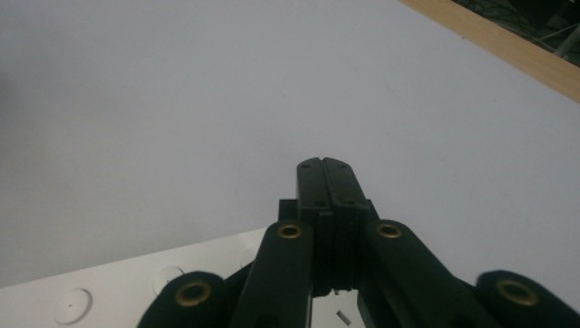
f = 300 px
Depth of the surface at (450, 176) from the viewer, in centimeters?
~22.6 centimeters
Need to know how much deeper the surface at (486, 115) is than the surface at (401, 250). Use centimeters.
~20.1 centimeters
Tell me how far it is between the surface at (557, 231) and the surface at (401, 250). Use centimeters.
~22.2 centimeters
